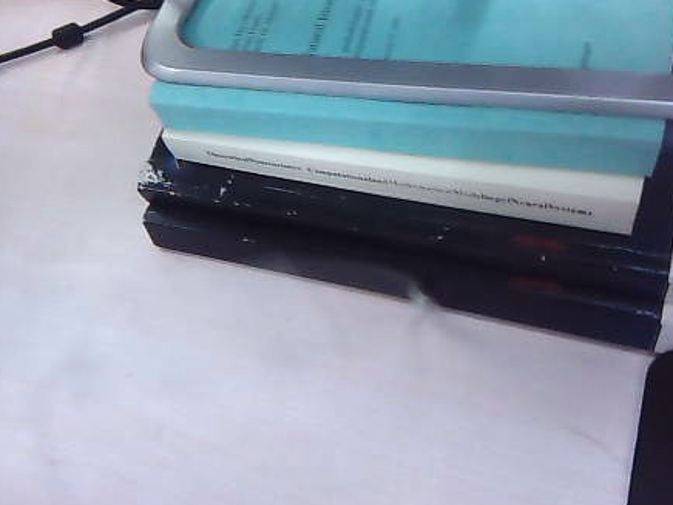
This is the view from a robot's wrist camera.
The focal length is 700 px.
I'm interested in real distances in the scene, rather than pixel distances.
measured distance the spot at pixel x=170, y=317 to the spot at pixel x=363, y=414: 13.3 cm.
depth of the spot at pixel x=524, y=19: 34.5 cm.
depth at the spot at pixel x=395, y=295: 39.1 cm.
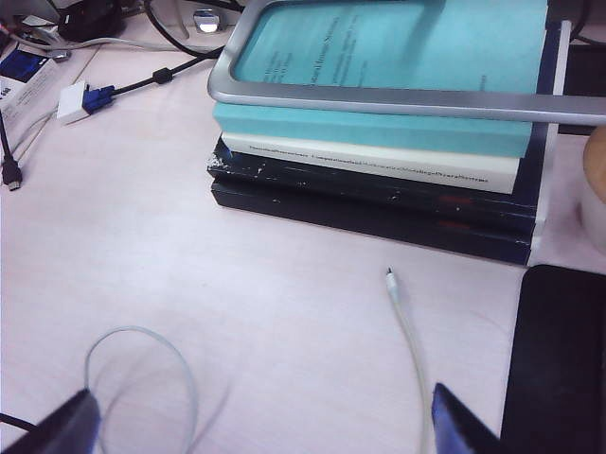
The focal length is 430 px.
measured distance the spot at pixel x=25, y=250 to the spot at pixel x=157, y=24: 33.2 cm.
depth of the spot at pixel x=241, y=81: 37.5 cm.
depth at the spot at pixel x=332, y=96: 33.8 cm.
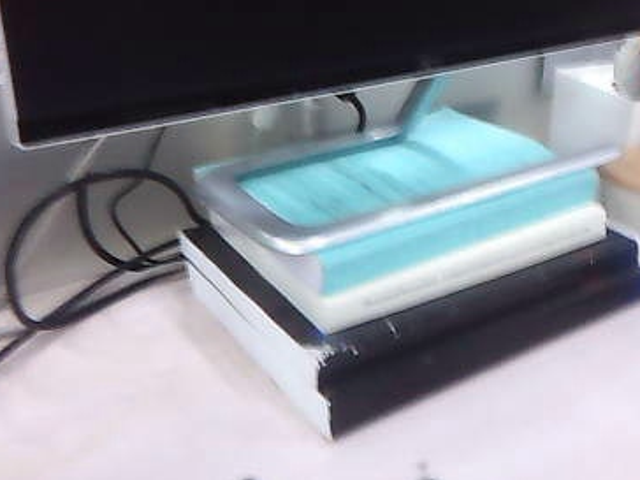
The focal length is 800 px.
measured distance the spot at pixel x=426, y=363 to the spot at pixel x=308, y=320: 7.8 cm.
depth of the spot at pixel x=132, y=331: 59.5 cm.
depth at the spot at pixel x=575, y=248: 58.6 cm.
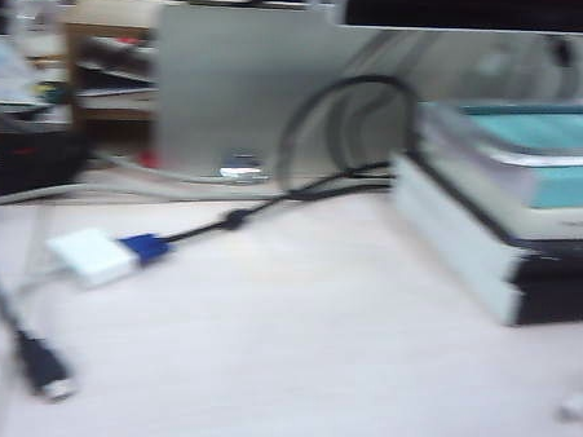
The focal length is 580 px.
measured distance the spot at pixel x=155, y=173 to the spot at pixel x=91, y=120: 9.7 cm.
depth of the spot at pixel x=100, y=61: 58.9 cm.
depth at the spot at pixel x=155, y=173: 58.8 cm.
